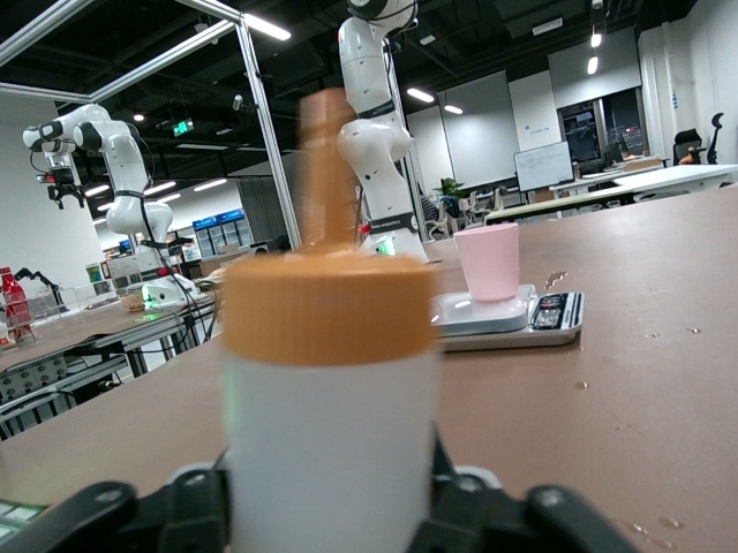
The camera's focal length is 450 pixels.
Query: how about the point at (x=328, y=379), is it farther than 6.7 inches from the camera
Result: no
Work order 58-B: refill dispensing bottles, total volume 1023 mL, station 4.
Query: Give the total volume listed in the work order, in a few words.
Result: 1023 mL
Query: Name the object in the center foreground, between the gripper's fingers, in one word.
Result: Bottle
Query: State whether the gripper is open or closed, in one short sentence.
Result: The gripper is closed around an object.
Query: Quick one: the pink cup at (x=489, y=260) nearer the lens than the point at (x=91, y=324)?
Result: yes
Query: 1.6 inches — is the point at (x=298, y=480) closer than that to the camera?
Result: no
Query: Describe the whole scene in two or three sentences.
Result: A gripper holds a translucent bottle with an orange-brown nozzle cap above a brown table. Behind it are a pink cup on a scale-like device and white robot arms beside a metal frame. The background is a large room with a dark ceiling, bright strip lights, a whiteboard and desks.
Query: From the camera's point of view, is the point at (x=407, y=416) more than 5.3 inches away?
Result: no
